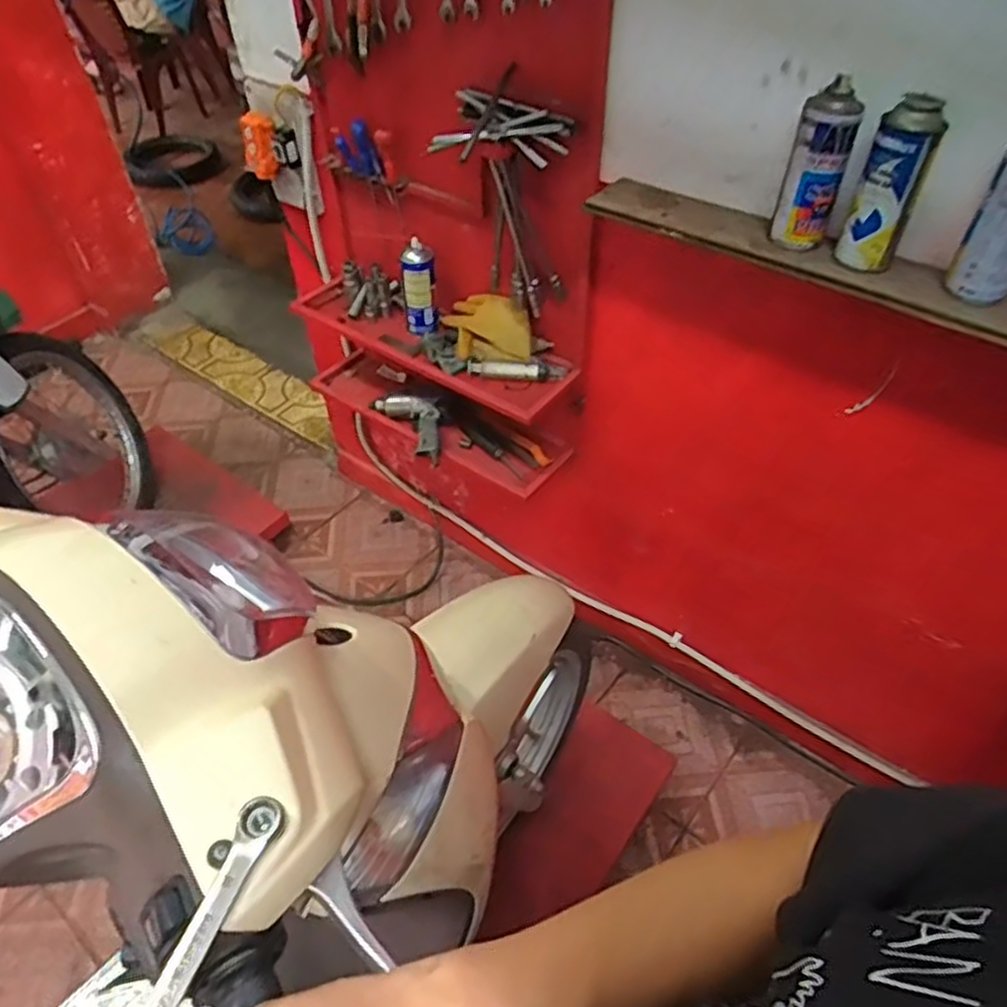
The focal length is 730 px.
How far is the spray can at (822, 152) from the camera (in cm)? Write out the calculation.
Opposite edges: (844, 73), (788, 250)
Real size ≈ 22.2 cm
Size in pixels = √((844 − 788)² + (250 − 73)²) = 186 px
Distance = focal length × real size / size in pixels = 730 × 22.2 / 186 = 87.1 cm
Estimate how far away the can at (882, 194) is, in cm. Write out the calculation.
Opposite edges: (926, 93), (853, 270)
Real size ≈ 21.9 cm
Size in pixels = √((926 − 853)² + (270 − 93)²) = 191 px
Distance = focal length × real size / size in pixels = 730 × 21.9 / 191 = 83.7 cm
